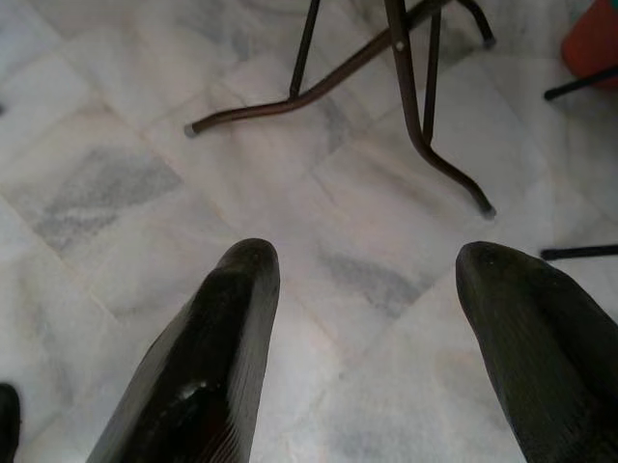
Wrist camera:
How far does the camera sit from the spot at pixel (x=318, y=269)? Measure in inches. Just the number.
28.5

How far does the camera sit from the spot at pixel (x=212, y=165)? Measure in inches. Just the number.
30.4

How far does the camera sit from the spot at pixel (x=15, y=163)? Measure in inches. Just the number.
28.5

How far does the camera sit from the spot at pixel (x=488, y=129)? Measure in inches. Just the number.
34.8

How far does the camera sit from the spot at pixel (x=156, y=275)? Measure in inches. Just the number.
27.0

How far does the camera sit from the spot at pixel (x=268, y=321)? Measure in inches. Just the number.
3.5

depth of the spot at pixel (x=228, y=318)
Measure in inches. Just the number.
2.4

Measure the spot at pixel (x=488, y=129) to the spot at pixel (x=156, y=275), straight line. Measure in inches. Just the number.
30.4

